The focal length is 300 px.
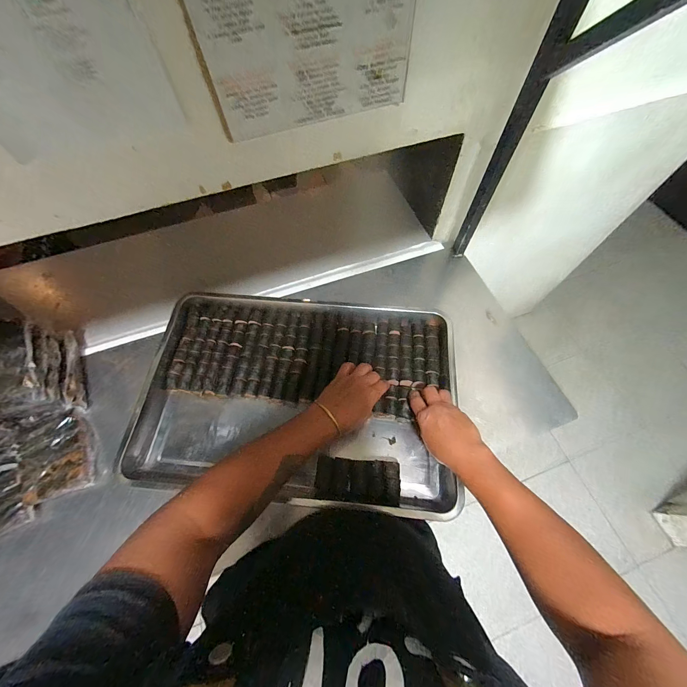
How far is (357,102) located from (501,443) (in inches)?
24.91

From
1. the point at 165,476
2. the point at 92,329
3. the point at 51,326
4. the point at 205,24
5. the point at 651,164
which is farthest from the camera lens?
the point at 651,164

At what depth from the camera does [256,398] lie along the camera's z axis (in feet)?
1.96

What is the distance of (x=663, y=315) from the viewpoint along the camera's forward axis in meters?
1.45

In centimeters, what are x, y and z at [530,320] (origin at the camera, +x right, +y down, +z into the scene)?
(97.5, -12.2, 156.4)

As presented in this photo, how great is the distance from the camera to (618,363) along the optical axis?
1.50 m

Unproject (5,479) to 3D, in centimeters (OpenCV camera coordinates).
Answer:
(-58.0, 23.4, 51.5)

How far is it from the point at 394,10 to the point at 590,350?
170.9cm

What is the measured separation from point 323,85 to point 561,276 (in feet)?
4.27

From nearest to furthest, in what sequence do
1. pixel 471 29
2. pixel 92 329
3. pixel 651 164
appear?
pixel 471 29 → pixel 92 329 → pixel 651 164

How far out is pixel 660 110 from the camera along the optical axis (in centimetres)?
67.7

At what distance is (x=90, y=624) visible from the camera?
0.685ft

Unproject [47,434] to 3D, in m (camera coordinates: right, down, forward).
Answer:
(-0.548, 0.169, 0.555)

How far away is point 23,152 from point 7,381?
1.118ft

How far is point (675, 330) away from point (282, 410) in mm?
1934

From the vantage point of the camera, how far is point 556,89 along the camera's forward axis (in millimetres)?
531

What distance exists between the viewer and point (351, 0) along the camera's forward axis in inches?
13.98

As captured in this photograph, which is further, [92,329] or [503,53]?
[92,329]

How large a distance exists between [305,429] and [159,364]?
36.1cm

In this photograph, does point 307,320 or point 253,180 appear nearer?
point 253,180

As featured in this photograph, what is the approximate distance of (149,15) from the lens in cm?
31.4

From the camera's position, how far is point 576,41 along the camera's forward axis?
394 mm

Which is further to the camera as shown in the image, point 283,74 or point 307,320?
point 307,320
